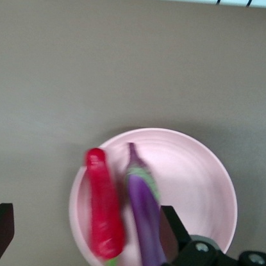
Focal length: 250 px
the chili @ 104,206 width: 3.5 centimetres.
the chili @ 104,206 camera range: 28.4 centimetres.
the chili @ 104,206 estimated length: 12.8 centimetres.
